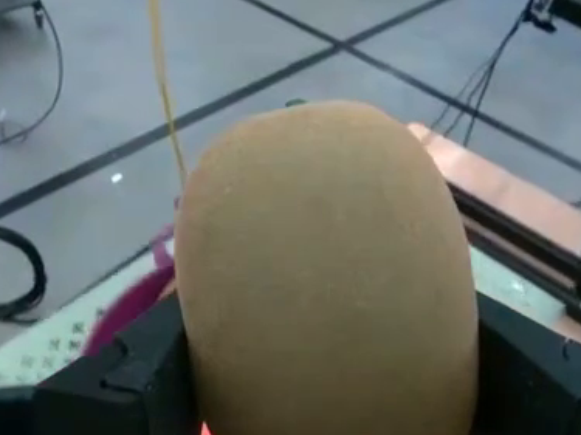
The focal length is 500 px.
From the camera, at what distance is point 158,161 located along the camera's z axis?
1.887m

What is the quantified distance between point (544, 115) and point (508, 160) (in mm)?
484

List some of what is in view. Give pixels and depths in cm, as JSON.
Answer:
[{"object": "olive-brown kiwi", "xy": [319, 279], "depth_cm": 7.1}, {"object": "fruit", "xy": [203, 341], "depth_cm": 7.4}]

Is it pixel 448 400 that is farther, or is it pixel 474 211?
pixel 474 211

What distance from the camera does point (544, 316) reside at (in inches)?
13.59

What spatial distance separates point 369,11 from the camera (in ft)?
9.946

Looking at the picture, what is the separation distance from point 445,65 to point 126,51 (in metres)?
1.651

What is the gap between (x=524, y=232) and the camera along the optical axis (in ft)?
1.956

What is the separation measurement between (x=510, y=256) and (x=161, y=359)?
57.6 centimetres

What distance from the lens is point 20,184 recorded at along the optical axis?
5.655 ft

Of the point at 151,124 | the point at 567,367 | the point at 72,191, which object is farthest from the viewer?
the point at 151,124

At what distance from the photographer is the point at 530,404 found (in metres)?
0.072

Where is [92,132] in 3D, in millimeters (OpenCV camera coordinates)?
(-792, -340, 1968)

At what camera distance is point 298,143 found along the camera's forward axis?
0.076 m

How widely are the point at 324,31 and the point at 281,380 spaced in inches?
115.26

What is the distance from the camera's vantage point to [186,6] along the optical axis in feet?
9.254

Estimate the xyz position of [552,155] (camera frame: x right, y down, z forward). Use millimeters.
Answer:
(1176, -279, 2270)

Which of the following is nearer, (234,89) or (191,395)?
(191,395)
